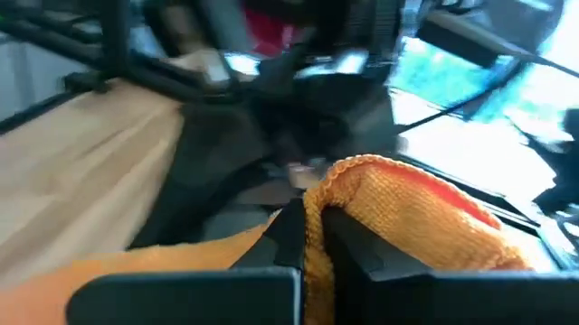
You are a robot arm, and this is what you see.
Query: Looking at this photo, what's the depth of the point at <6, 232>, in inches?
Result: Approx. 9.3 in
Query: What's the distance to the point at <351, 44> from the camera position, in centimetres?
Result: Approx. 18.8 cm
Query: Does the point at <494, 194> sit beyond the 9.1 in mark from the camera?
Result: Yes
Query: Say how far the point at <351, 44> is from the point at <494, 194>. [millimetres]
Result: Approx. 506 mm
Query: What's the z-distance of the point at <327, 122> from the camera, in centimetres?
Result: Approx. 15.8 cm
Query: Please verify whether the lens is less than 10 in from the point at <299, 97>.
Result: Yes
